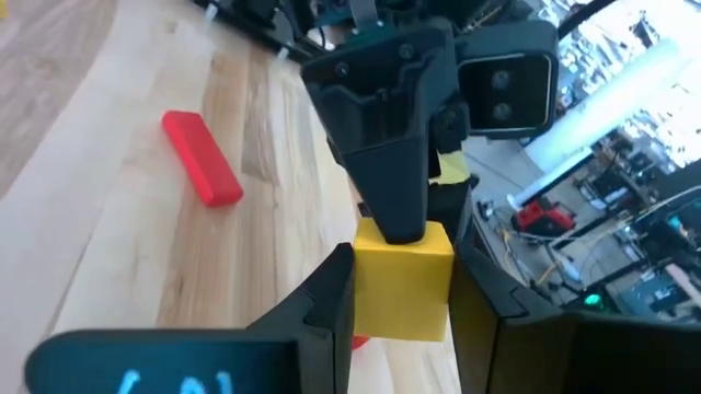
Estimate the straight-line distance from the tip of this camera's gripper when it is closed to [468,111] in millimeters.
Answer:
117

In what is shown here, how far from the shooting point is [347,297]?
81mm

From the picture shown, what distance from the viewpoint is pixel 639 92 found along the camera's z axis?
370.0cm

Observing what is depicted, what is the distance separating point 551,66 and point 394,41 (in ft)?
0.286

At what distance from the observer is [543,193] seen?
3.792 metres

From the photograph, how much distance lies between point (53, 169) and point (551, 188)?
4224 millimetres

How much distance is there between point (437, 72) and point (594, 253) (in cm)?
364.9

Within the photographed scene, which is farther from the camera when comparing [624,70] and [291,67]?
[624,70]

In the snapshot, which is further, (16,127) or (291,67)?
(291,67)

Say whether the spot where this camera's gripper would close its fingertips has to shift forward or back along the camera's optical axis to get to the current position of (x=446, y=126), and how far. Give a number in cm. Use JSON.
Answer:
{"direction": "forward", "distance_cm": 8.0}

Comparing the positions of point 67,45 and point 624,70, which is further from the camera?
point 624,70

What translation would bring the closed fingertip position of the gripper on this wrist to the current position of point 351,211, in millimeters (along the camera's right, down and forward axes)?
(-15, -6, 284)

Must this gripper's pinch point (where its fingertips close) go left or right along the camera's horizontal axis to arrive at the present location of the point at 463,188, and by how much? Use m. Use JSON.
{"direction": "right", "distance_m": 0.045}

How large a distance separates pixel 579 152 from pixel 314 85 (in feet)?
14.047

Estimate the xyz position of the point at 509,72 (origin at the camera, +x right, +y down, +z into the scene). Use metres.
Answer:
(0.076, -0.063, 0.176)

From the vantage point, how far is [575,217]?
334.9 centimetres

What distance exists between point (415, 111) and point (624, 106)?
4.746 m

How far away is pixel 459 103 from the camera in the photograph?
184mm

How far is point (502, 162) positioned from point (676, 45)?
196.4 centimetres

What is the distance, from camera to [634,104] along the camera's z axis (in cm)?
374.9

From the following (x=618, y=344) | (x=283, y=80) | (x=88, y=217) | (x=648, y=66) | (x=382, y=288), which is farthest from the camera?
(x=648, y=66)

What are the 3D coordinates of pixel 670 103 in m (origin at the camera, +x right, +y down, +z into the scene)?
(3.135, -0.962, 3.539)

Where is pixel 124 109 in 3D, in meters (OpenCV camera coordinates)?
(-0.185, -0.072, 0.285)

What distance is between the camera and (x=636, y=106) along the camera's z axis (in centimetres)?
374.9

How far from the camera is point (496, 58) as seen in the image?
17.4 centimetres

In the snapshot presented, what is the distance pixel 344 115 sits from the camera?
135mm

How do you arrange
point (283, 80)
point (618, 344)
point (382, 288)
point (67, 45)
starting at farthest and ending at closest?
point (283, 80) > point (67, 45) > point (382, 288) > point (618, 344)
